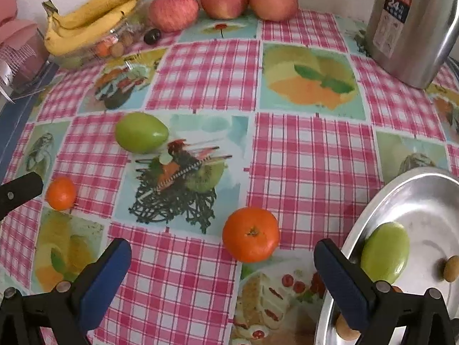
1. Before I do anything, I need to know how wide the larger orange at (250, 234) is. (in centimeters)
3.7 cm
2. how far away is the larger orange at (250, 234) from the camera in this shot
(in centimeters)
13.3 cm
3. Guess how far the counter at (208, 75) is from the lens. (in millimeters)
227 mm
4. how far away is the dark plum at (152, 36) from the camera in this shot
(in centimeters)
26.7 cm
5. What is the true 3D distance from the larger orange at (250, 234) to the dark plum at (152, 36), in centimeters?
30.6 cm
